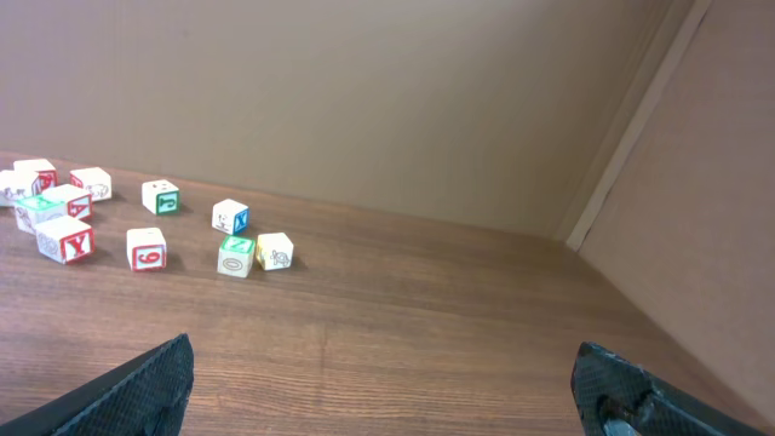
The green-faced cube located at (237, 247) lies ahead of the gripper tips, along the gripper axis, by 28 centimeters.
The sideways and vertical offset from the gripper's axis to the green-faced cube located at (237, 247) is 15 centimeters left and 13 centimeters down.
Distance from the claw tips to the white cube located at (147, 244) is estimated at 36 centimeters.
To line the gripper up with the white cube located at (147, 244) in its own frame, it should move 23 centimeters left and 11 centimeters down.
